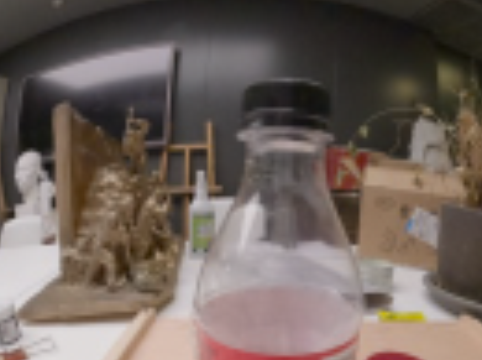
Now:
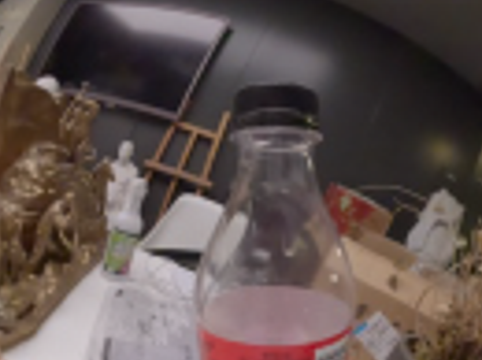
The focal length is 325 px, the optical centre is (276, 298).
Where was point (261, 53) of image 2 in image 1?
[215, 62]
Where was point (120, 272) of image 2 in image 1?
[209, 250]
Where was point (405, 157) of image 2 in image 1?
[376, 103]
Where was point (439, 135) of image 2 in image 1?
[396, 74]
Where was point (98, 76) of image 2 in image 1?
hidden
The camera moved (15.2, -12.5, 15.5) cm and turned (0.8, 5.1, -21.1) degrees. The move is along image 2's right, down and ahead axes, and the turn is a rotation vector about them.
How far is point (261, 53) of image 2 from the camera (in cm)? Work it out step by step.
Match in image 1: (215, 62)
Lens distortion: too large to triangulate
Depth by eye ≈ 182.8 cm
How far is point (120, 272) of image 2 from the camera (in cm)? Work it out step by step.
Match in image 1: (209, 250)
Lens distortion: too large to triangulate
Depth by eye ≈ 64.7 cm
